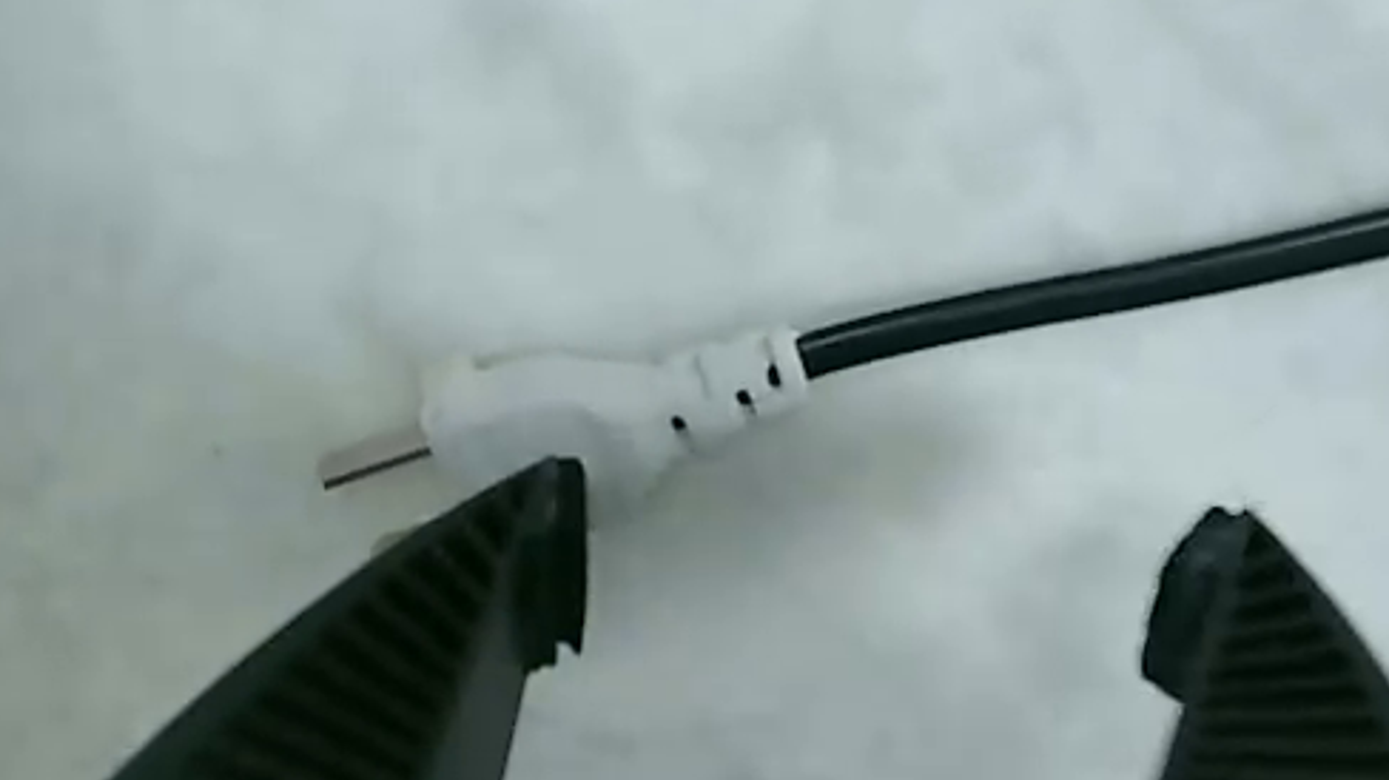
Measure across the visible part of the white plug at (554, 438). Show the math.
Actual size: about 4.0 cm
Opposite edges: (430, 451), (767, 417)
Size in the image = sqrt((767 - 430)^2 + (451 - 417)^2) = 339 px
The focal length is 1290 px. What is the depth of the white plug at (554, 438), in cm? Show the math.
Depth = focal length * actual size / size in the image = 1290 * 4.0 / 339 = 15.2 cm
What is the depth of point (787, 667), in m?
0.17
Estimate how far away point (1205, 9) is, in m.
0.12
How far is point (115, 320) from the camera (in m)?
0.15
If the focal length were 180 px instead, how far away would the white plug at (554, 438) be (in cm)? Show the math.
Depth = focal length * actual size / size in the image = 180 * 4.0 / 339 = 2.1 cm
